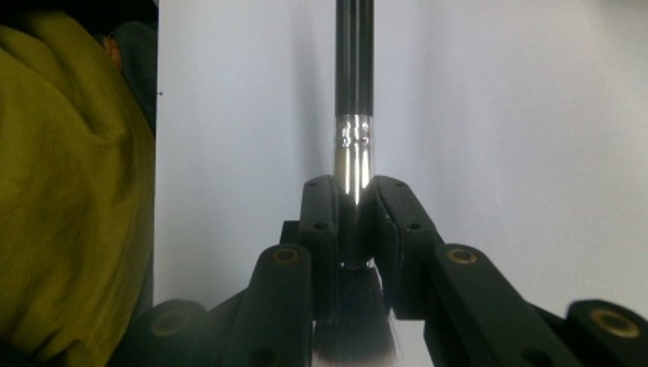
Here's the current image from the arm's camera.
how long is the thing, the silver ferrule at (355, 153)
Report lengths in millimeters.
21 millimeters.
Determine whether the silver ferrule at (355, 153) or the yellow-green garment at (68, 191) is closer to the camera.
The silver ferrule.
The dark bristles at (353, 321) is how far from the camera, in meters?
0.080 meters.
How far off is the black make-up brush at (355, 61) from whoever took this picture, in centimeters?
8.3 centimeters.
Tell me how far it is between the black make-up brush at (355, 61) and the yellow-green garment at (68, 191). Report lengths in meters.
0.243 meters.
